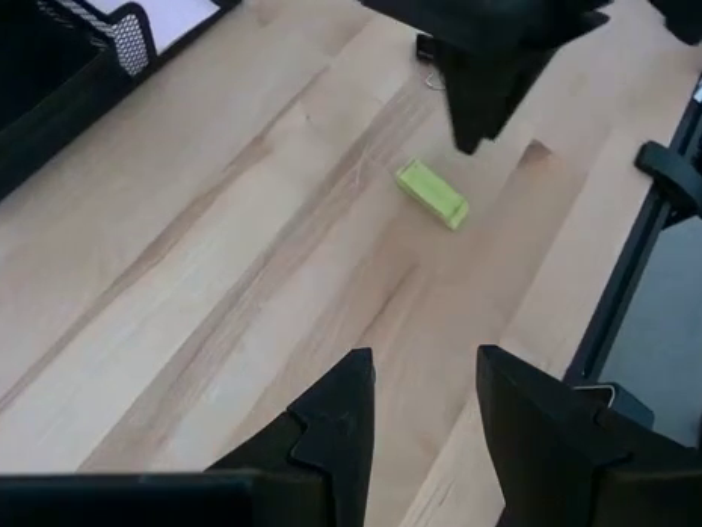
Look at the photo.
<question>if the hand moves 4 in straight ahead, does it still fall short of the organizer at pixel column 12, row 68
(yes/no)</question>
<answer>yes</answer>
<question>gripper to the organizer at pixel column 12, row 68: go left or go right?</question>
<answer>left</answer>
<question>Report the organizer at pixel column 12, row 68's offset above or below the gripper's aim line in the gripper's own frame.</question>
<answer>up by 2.8 in</answer>
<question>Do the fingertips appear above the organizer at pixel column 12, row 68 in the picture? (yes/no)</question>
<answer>no</answer>
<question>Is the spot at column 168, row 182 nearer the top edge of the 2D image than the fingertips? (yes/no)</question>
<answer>yes</answer>
